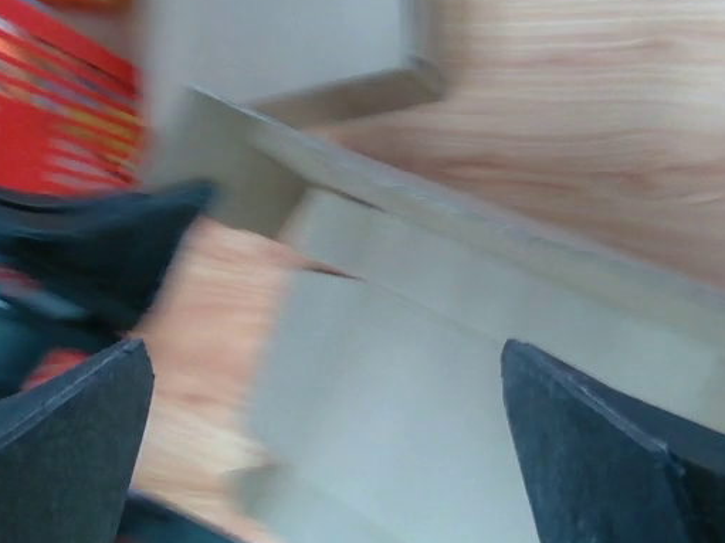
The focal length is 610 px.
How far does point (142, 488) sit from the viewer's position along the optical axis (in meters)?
0.657

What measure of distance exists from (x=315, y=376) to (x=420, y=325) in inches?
4.49

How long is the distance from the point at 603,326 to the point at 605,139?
128 millimetres

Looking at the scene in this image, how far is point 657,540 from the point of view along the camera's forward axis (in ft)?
0.273

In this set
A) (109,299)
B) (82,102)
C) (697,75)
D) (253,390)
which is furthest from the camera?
(253,390)

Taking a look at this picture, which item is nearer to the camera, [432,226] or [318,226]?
[432,226]

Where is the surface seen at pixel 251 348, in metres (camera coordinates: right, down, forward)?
(-0.107, 0.074, 0.583)

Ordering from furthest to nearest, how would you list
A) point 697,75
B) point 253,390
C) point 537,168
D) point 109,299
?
point 253,390 > point 537,168 > point 697,75 > point 109,299

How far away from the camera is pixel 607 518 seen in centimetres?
9.9

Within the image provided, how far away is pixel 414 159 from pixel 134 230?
271mm

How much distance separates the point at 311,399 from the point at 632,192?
310 mm

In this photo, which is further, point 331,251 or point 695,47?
point 331,251

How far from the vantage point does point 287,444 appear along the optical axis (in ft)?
1.830

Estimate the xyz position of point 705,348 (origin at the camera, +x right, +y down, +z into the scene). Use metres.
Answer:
(0.213, 0.048, 0.388)

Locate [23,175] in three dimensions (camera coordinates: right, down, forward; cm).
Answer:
(-27.4, -7.8, 47.6)

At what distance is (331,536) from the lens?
53.0 cm

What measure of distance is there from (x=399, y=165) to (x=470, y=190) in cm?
6.7

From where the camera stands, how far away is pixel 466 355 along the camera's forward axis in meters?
0.473

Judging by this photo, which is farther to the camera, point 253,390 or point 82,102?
point 253,390

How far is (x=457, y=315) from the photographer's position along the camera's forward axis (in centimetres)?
47.7

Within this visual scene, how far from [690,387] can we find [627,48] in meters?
0.227

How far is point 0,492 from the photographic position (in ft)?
0.265

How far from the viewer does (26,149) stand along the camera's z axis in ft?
1.557
